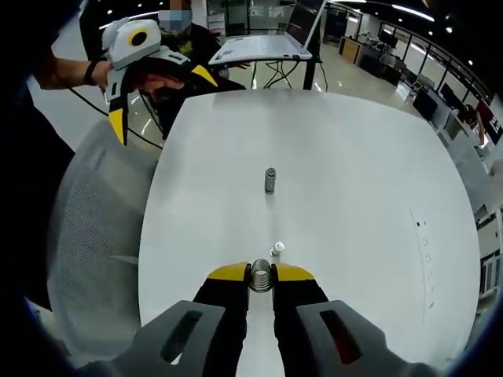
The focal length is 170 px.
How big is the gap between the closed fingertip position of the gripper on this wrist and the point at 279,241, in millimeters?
123

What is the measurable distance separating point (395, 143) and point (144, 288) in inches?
27.71

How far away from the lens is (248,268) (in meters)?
0.108

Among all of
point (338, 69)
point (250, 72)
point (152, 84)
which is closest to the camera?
point (152, 84)

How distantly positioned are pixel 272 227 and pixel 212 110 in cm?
35.3

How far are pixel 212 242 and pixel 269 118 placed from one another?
31.4cm

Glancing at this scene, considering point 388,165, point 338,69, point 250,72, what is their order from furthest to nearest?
1. point 338,69
2. point 250,72
3. point 388,165

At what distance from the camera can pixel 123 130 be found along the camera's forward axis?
0.433 ft

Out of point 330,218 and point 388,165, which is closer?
point 330,218

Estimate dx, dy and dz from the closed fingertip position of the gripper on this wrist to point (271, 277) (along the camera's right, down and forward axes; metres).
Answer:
(0.005, -0.003, -0.022)

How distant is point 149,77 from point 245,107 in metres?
0.279

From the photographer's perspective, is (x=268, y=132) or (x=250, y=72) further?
(x=250, y=72)

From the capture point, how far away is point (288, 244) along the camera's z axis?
0.242 m

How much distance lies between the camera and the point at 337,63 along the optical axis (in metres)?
2.633

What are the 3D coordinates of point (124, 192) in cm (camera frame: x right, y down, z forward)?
(-27.0, 0.1, 25.6)

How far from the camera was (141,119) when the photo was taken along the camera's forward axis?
65.91 inches

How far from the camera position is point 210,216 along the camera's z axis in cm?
26.4

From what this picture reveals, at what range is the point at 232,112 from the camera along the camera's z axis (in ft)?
1.315

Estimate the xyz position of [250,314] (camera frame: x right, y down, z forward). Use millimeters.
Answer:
(-12, 175, 191)

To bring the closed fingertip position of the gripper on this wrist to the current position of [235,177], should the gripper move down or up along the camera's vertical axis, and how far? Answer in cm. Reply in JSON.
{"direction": "up", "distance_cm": 8.8}

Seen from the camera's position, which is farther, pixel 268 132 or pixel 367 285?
pixel 268 132

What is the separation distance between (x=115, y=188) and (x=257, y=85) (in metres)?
2.015

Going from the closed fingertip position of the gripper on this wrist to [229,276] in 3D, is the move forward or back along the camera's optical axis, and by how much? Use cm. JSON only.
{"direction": "back", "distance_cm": 3.7}

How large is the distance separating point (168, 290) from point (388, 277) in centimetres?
37.8

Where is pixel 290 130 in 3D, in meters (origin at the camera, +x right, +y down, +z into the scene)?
(0.074, -0.142, 0.361)

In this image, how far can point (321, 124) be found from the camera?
0.379 meters

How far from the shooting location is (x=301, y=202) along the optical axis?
10.84 inches
